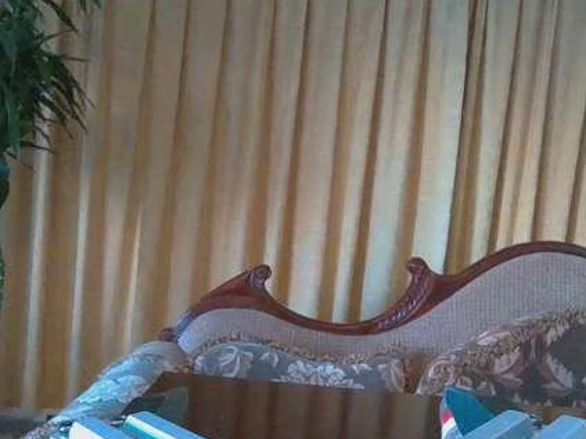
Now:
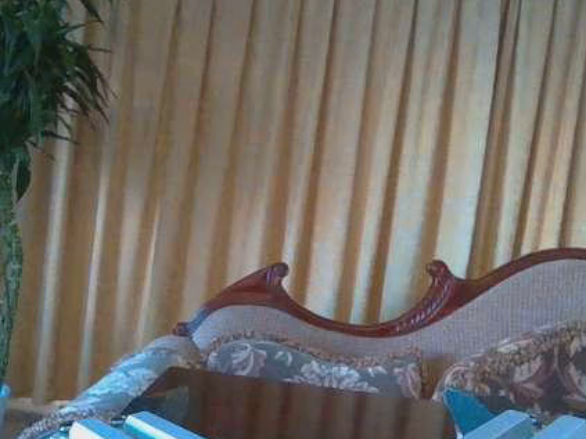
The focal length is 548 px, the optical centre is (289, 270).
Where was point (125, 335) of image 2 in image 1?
[111, 343]
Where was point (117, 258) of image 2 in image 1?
[98, 266]
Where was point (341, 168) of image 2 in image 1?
[319, 170]
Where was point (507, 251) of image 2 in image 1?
[483, 246]
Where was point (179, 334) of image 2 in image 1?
[165, 339]
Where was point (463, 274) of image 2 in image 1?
[441, 270]
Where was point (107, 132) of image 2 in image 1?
[85, 140]
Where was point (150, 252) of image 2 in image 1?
[132, 259]
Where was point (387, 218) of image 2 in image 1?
[365, 217]
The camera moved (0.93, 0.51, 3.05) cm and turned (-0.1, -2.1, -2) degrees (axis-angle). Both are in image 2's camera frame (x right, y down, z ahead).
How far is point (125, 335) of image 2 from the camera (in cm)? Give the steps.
In image 1: (111, 343)
Lens distortion: small
Corrected for the turn = (111, 343) rotated by (0.1, 2.1, 2) degrees = (131, 335)
Parallax in x = 131 - 125 = 6 px, too small to triangulate
Depth ≈ 252.0 cm
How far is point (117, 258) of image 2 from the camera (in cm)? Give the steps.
In image 1: (98, 266)
Lens distortion: small
Corrected for the turn = (98, 266) rotated by (0.1, 2.1, 2) degrees = (121, 259)
Parallax in x = 121 - 117 = 4 px, too small to triangulate
Depth ≈ 248.4 cm
